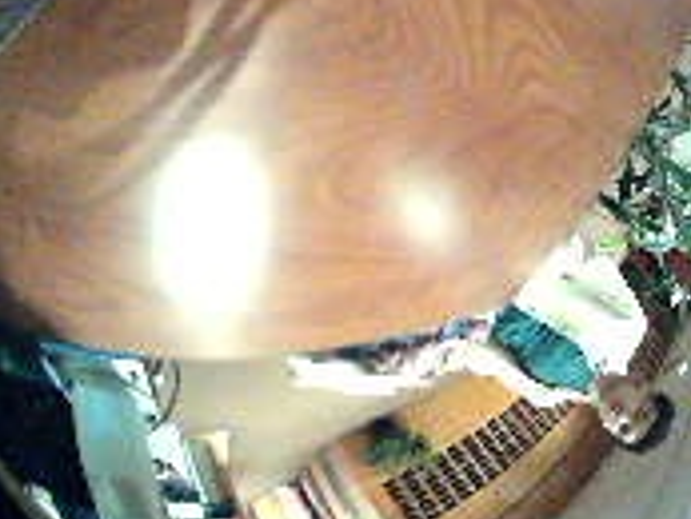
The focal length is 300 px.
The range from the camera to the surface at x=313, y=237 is 176 mm.
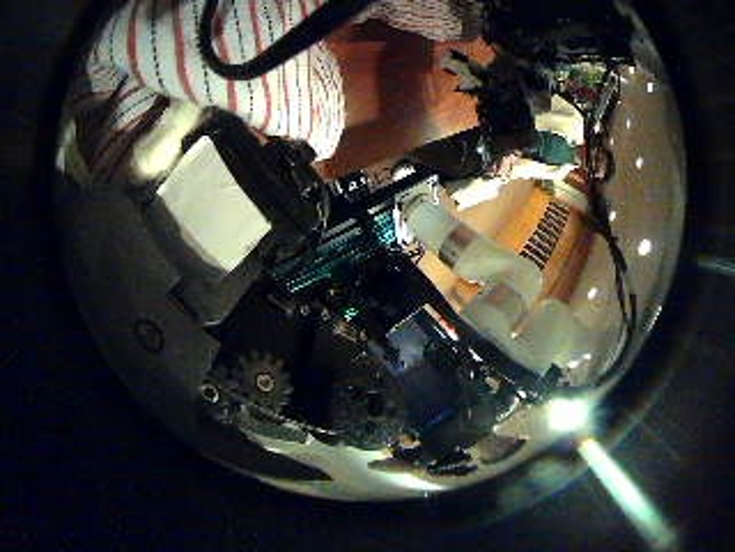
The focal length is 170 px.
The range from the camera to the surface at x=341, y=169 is 223 mm.
